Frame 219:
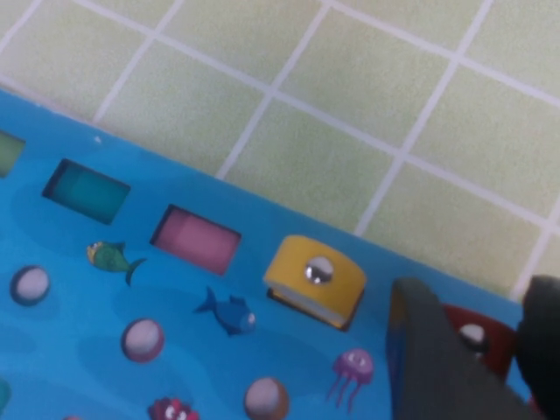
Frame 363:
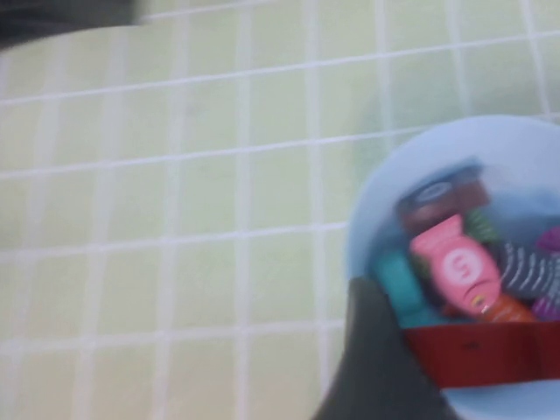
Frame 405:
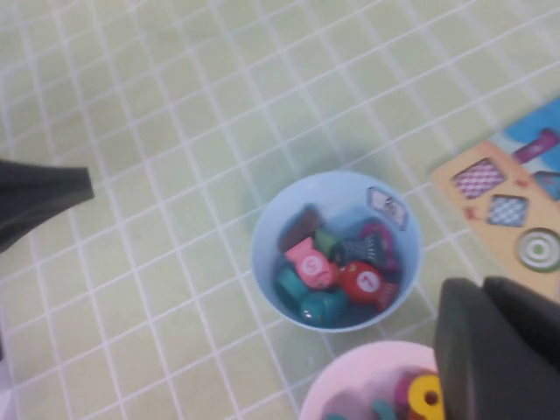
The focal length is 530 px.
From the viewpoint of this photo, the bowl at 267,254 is 0.39 metres away.
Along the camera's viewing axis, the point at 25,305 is 0.45 metres out.
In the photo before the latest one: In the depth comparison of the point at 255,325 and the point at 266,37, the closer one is the point at 255,325.
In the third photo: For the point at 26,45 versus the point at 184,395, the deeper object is the point at 26,45.
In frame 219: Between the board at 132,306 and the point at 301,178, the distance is 0.06 metres.
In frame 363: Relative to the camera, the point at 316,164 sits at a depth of 0.28 metres.
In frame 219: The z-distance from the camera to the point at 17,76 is 0.19 metres.
